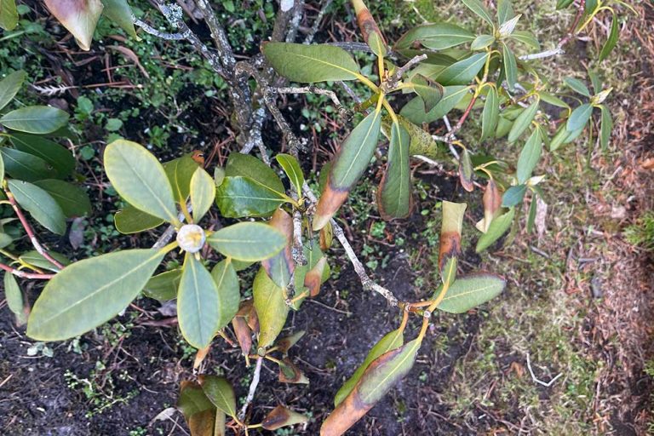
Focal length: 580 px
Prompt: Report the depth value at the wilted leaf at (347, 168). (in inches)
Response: 18.0 inches

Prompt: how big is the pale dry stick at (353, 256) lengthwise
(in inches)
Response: 5.2 inches

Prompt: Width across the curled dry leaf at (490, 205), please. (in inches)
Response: 0.7 inches

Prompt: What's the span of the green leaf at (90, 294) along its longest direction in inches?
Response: 4.0 inches

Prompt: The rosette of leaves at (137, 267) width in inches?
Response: 6.9 inches

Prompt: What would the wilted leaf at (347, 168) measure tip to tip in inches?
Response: 4.1 inches

